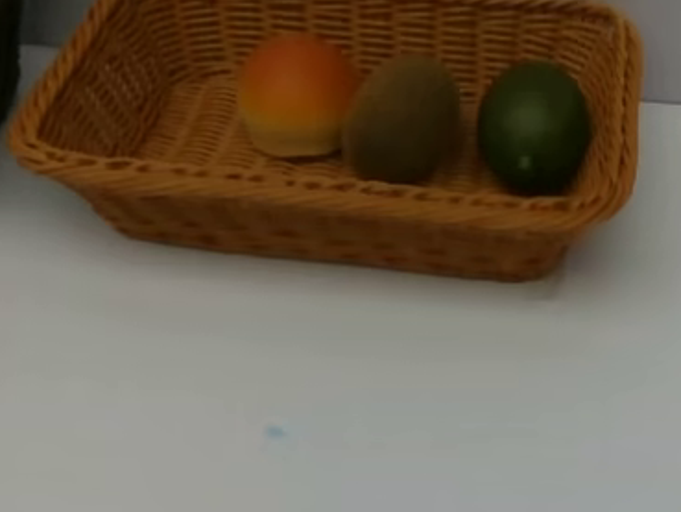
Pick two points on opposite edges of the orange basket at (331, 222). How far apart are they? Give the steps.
Real size ≈ 29.2 cm
Edges: (28, 93), (638, 149)
Size in the image = sqrt((638 - 28)^2 + (149 - 93)^2) = 613 px
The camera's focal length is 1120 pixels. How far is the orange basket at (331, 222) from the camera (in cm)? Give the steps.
Distance from the camera = focal length * real size / size in the image = 1120 * 29.2 / 613 = 53.4 cm
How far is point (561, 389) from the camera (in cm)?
51.0
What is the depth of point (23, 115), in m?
0.531
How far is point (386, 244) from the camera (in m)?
0.539
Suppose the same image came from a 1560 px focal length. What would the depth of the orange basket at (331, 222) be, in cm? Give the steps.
Distance from the camera = focal length * real size / size in the image = 1560 * 29.2 / 613 = 74.3 cm
